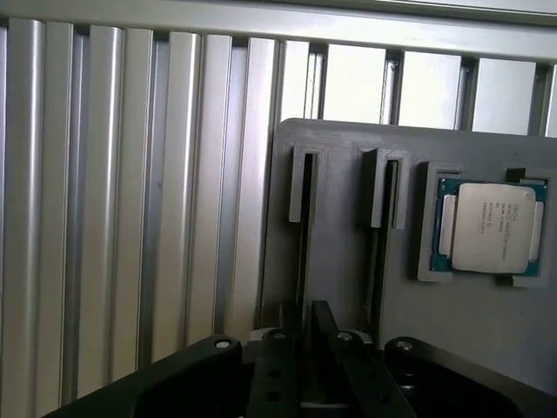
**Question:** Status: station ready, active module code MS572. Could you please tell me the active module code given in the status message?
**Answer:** The code is MS572.

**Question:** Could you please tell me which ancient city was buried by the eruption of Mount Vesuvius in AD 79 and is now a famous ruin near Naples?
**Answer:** Pompeii

**Question:** Quick one: depth of the loose processor at (490, 226) (m)?
**Answer:** 0.161

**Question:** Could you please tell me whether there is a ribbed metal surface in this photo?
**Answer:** Yes, there is a ribbed metal surface.

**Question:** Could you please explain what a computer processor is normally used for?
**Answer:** It is used to carry out a computer's instructions and calculations.

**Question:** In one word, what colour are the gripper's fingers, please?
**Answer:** Black

